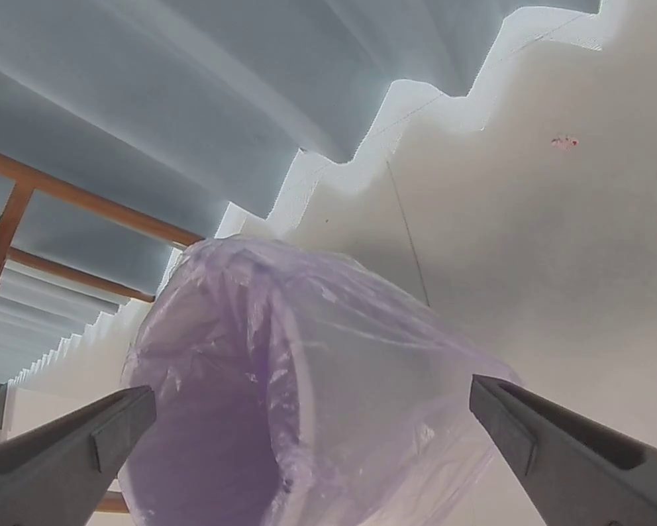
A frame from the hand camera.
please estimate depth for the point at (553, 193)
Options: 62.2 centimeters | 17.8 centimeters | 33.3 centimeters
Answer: 33.3 centimeters
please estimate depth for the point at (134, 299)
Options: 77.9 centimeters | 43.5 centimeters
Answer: 77.9 centimeters
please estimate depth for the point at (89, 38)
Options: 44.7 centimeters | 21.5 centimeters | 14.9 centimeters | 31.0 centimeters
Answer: 31.0 centimeters
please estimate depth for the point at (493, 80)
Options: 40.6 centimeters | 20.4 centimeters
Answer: 40.6 centimeters
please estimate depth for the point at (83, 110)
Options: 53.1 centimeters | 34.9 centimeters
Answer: 34.9 centimeters
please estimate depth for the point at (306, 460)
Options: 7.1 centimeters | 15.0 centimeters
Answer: 15.0 centimeters
